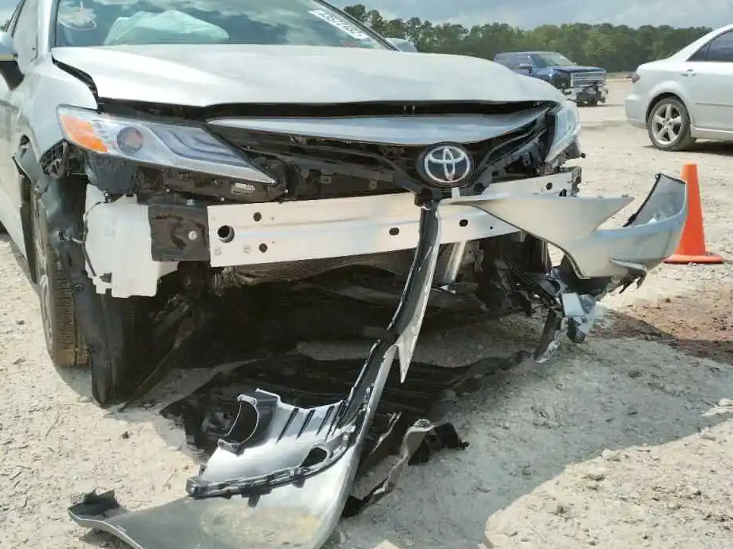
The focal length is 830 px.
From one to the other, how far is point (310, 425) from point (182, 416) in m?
0.65

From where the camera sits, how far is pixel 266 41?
12.4ft

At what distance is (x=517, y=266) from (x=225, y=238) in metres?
1.46

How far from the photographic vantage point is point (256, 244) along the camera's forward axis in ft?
8.59

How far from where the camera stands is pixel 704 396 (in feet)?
10.8

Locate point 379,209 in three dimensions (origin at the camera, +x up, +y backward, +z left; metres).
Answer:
(0.22, -2.75, -0.04)

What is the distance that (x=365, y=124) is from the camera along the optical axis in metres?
2.67

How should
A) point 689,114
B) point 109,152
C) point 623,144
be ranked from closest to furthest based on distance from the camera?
point 109,152, point 689,114, point 623,144

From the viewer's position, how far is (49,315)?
11.0ft

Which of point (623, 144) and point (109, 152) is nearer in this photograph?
point (109, 152)

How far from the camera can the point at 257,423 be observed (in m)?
2.62

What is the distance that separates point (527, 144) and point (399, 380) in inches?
37.9

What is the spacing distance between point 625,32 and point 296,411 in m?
74.5

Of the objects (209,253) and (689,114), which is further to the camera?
(689,114)

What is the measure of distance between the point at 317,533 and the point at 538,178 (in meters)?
1.56

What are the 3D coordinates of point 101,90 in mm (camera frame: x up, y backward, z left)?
(605, -2656, 869)

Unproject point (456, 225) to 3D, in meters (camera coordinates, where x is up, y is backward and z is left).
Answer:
(0.17, -2.85, -0.31)

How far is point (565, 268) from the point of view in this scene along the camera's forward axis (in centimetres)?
357

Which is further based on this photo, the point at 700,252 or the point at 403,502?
the point at 700,252

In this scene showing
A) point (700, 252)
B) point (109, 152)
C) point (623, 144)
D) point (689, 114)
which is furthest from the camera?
point (623, 144)

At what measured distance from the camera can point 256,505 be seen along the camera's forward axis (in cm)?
237

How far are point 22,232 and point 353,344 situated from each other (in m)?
1.68

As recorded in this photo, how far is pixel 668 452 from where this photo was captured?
2844 mm
